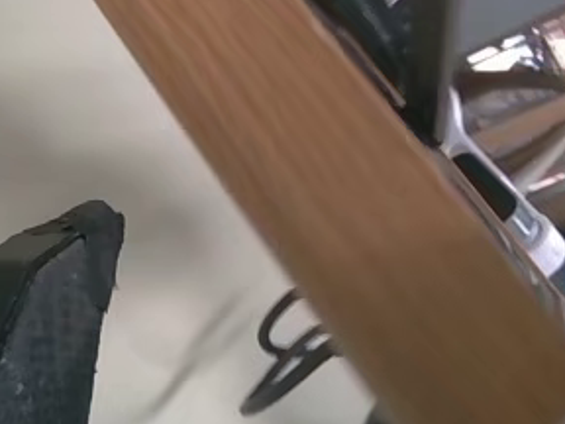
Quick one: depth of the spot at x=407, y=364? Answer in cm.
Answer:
approximately 9.7 cm
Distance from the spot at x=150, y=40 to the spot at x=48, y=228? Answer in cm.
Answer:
approximately 3.8 cm
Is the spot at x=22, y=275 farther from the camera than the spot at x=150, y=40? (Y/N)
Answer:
N
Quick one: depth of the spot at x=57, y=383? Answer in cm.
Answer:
approximately 8.1 cm
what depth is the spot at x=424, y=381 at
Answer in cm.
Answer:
approximately 9.7 cm
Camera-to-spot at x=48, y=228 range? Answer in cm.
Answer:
approximately 9.7 cm
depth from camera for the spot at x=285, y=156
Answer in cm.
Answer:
approximately 11.1 cm
